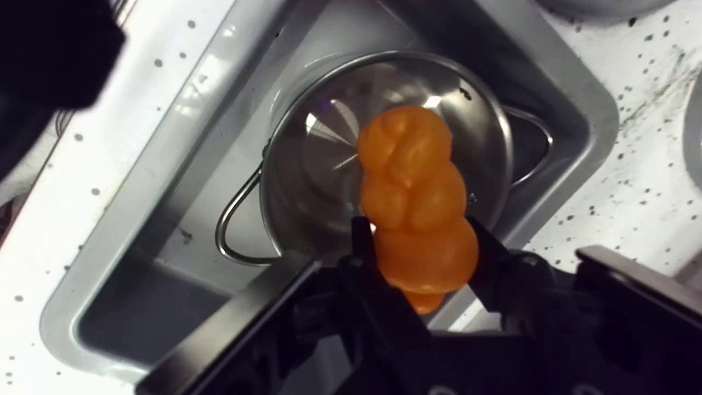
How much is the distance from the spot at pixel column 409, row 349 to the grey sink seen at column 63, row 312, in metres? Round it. 0.17 metres
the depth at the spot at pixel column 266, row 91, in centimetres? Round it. Maybe 19 centimetres.
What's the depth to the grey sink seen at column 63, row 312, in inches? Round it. Its depth is about 7 inches.
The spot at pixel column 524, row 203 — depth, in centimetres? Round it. About 21 centimetres.
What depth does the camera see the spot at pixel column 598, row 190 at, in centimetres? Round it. Maybe 22 centimetres.
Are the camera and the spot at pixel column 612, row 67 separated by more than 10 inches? no
